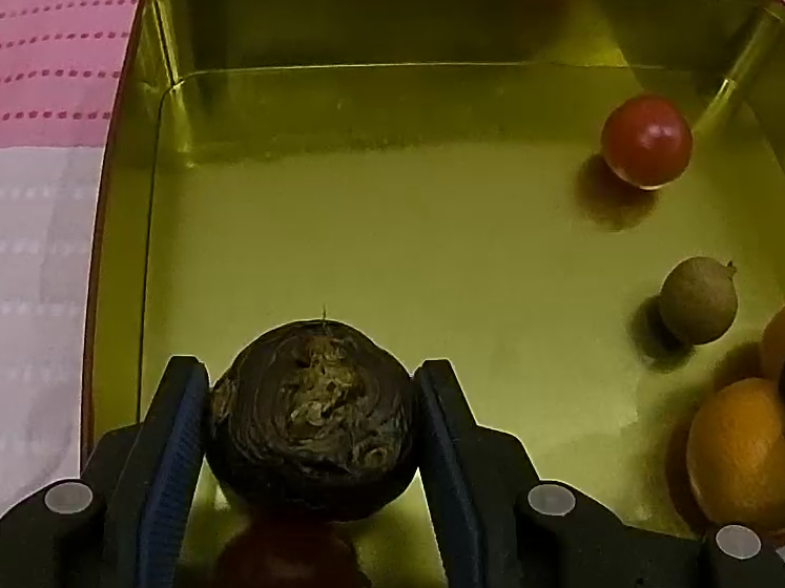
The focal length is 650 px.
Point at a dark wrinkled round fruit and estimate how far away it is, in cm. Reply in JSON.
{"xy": [312, 413], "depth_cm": 10.0}
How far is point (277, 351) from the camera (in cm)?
11.0
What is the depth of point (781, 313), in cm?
15.1
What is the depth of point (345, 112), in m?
0.214
